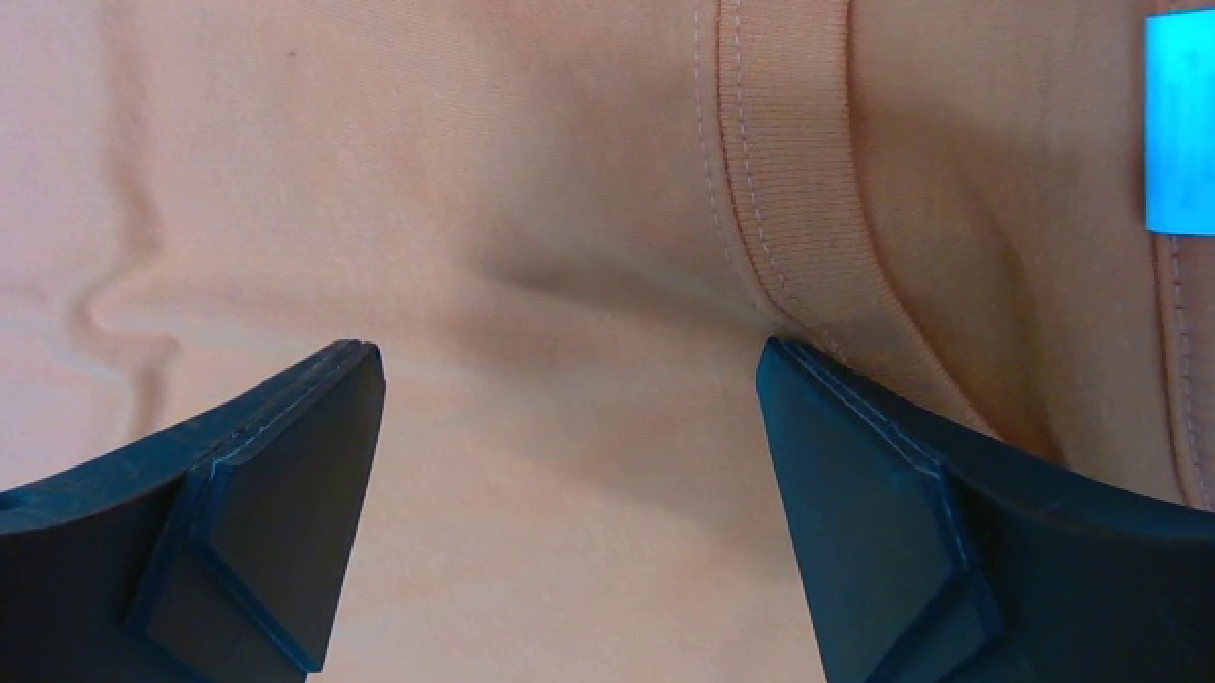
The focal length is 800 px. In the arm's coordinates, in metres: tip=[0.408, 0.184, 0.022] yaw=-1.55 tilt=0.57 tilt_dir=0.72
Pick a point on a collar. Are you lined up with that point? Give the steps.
Collar: at (793, 169)
Spot straight below the gripper: (588, 308)
Gap right in the image: about 0.036 m
Gap up in the image: about 0.036 m
Image right, in the arm's axes = (cos(yaw), sin(yaw)) = (cos(-1.55), sin(-1.55)) = (0.021, -1.000)
Image up, in the arm's axes = (-sin(yaw), cos(yaw)) = (1.000, 0.021)
Move = gap right * image right + gap up * image up = 0.036 * (0.021, -1.000) + 0.036 * (1.000, 0.021) = (0.037, -0.035) m
Goal = tip + move = (0.408, 0.184) + (0.037, -0.035) = (0.445, 0.149) m
Length of the move = sqrt(0.037^2 + (-0.035)^2) = 0.051 m
Lined up (within 0.02 m)? 0.051 >= 0.02, so no
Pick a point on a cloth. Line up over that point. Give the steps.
Cloth: at (435, 68)
Spot straight below the gripper: (588, 308)
Gap right in the image: about -0.033 m
Gap up in the image: about 0.046 m
Image right, in the arm's axes = (cos(yaw), sin(yaw)) = (cos(-1.55), sin(-1.55)) = (0.021, -1.000)
Image up, in the arm's axes = (-sin(yaw), cos(yaw)) = (1.000, 0.021)
Move = gap right * image right + gap up * image up = -0.033 * (0.021, -1.000) + 0.046 * (1.000, 0.021) = (0.045, 0.034) m
Goal = tip + move = (0.408, 0.184) + (0.045, 0.034) = (0.453, 0.218) m
Length of the move = sqrt(0.045^2 + 0.034^2) = 0.056 m
Lined up before the move (within 0.02 m)? 0.056 >= 0.02, so no
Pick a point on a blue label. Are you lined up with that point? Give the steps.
Blue label: at (1185, 118)
Spot straight below the gripper: (588, 308)
Gap right in the image: about 0.086 m
Gap up in the image: about 0.052 m
Image right, in the arm's axes = (cos(yaw), sin(yaw)) = (cos(-1.55), sin(-1.55)) = (0.021, -1.000)
Image up, in the arm's axes = (-sin(yaw), cos(yaw)) = (1.000, 0.021)
Move = gap right * image right + gap up * image up = 0.086 * (0.021, -1.000) + 0.052 * (1.000, 0.021) = (0.054, -0.085) m
Goal = tip + move = (0.408, 0.184) + (0.054, -0.085) = (0.462, 0.099) m
Length of the move = sqrt(0.054^2 + (-0.085)^2) = 0.101 m
Lined up (within 0.02 m)? 0.101 >= 0.02, so no
